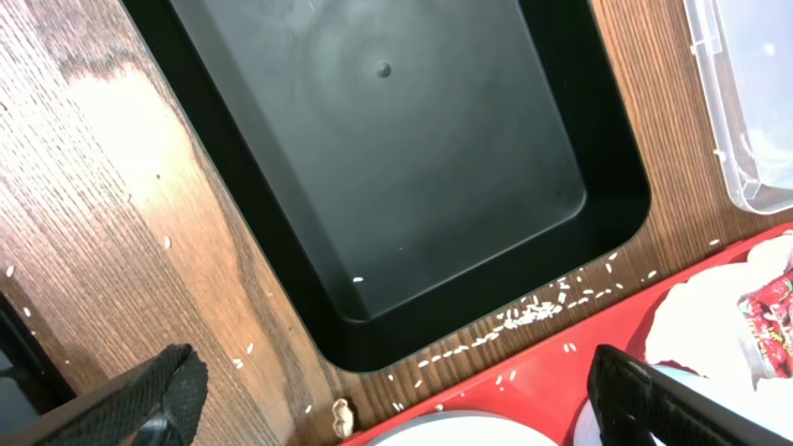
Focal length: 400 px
If this photo were mirrored left to right, would the part of the red tray at (540, 398) end up on the left half?
yes

If an object sitting exactly at the photo's centre swapped places with the red tray at (540, 398), which way would that object move, right or left?
right

